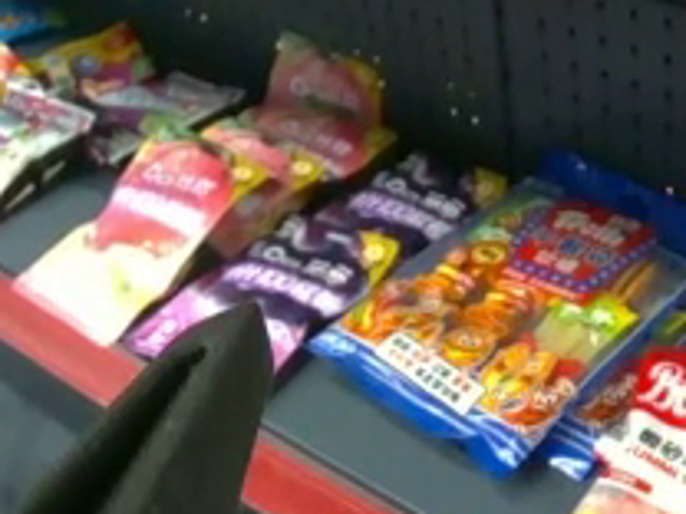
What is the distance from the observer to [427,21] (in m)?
0.81

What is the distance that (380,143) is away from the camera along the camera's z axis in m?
0.87

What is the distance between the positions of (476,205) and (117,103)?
1.159 ft

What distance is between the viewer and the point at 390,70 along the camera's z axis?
867 millimetres

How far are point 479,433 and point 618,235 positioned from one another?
185 mm

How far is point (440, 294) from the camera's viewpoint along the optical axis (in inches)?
26.17

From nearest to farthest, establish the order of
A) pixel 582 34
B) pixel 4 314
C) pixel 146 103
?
1. pixel 582 34
2. pixel 4 314
3. pixel 146 103

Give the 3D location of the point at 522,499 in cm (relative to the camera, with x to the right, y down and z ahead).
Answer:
(9.4, 12.8, 56.1)

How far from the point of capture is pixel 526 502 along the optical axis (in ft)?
1.83

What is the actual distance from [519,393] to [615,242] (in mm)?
145

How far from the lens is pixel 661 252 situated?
0.67 metres

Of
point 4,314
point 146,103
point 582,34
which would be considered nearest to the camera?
point 582,34

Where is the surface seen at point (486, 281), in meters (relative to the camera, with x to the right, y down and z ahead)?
(0.089, 0.015, 0.668)

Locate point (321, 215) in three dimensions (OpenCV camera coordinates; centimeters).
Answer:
(-1.1, -2.7, 79.5)

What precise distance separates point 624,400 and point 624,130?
0.706 ft

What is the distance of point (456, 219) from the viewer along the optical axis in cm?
75.6

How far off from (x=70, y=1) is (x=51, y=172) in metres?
0.30

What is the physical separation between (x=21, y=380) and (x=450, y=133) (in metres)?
0.69

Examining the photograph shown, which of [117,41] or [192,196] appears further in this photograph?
[117,41]

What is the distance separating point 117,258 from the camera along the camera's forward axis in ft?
2.57

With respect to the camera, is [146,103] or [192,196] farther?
[146,103]

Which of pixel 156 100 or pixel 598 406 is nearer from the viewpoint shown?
pixel 598 406

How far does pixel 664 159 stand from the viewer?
28.07 inches
